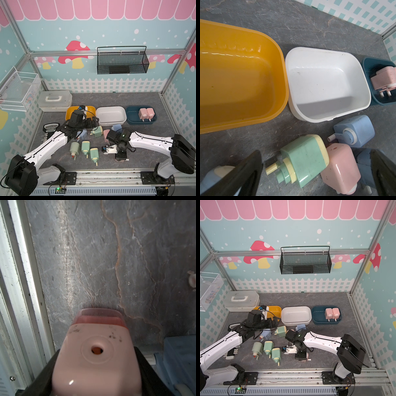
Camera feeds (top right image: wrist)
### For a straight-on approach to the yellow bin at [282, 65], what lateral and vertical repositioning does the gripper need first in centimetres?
6.4cm left and 4.0cm up.

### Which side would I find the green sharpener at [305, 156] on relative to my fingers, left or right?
That's left.

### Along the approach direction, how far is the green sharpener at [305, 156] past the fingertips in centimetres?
The green sharpener at [305, 156] is 5.1cm ahead.

